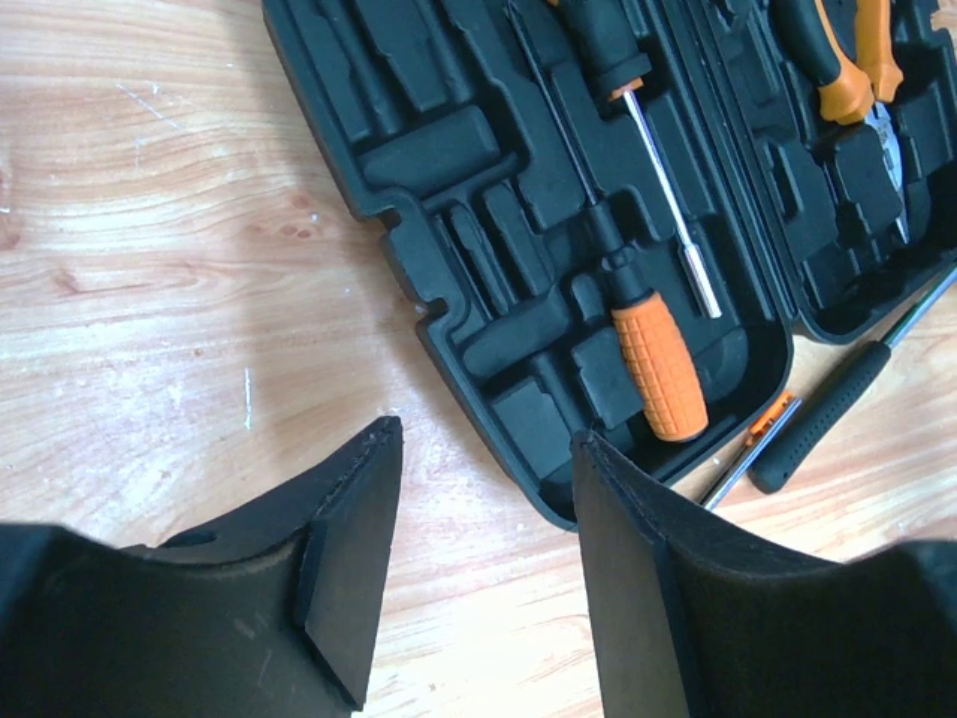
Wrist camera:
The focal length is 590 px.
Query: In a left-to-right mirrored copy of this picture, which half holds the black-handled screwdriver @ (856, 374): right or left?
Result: Left
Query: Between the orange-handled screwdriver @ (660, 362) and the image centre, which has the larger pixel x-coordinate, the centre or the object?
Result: The object
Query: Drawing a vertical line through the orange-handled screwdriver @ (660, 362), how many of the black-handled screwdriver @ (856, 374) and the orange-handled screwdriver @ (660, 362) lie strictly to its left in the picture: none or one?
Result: None
